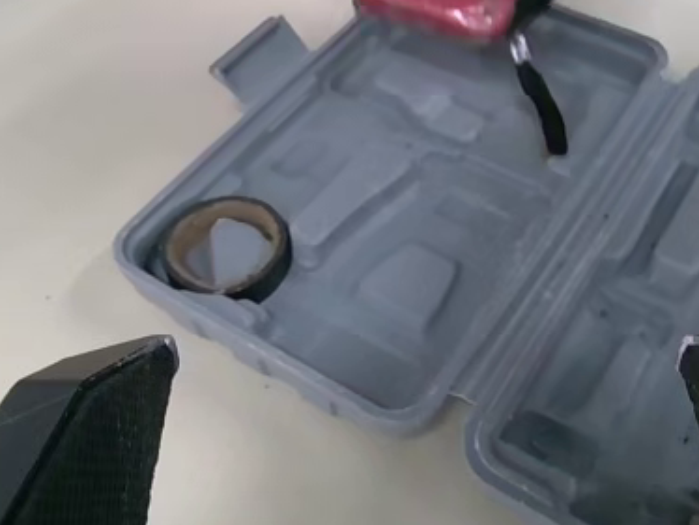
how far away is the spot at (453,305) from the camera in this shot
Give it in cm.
23.6 centimetres.
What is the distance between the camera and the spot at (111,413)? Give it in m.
0.078 metres.
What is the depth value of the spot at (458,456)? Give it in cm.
20.9 centimetres.
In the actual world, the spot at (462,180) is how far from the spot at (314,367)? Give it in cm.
9.4 centimetres.
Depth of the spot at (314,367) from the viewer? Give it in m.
0.224 metres.
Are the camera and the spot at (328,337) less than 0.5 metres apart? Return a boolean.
True
